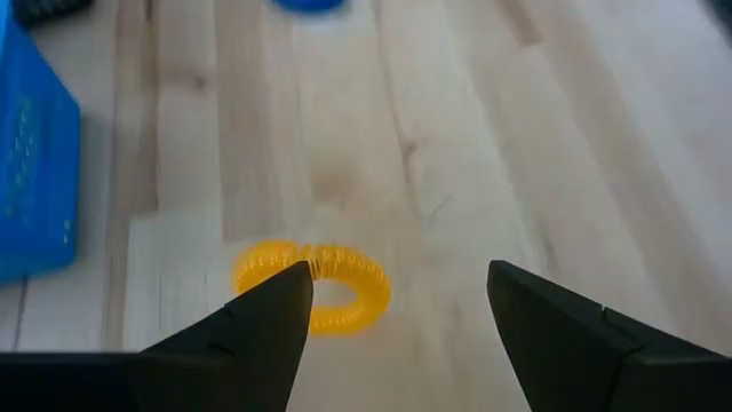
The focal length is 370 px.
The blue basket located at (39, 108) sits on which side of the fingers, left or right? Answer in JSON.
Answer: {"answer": "left"}
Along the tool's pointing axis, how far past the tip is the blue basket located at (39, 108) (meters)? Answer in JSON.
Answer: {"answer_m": 0.063}
